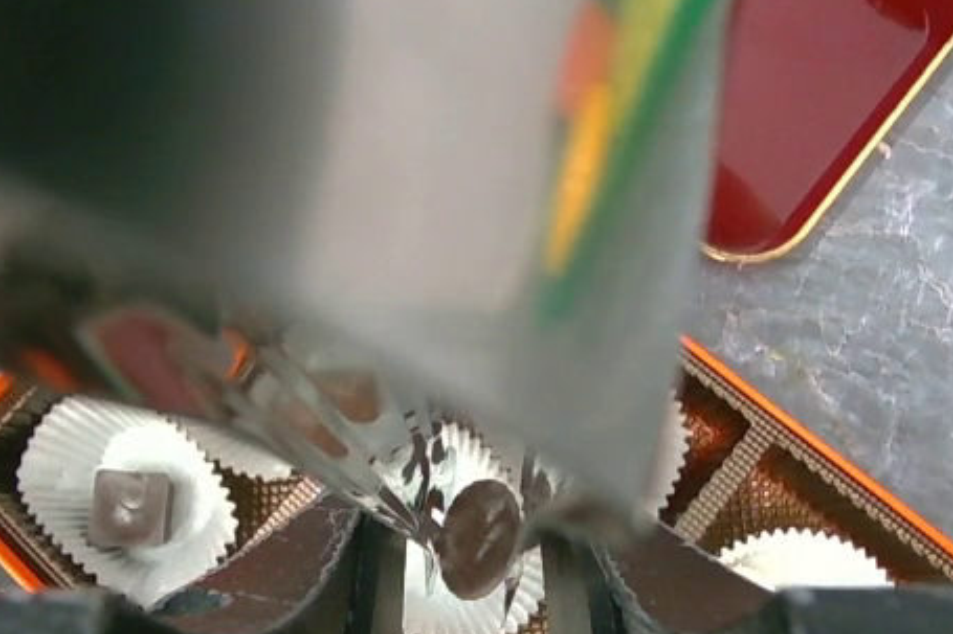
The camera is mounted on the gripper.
[request] If the camera swivels sideways, in which direction, left or right, does the red tray seen at 851,11 get centred before it is lost?
[reply] Right
[request] Which side, right or left, should the arm veer to avoid clipping the red tray seen at 851,11?
[reply] Left
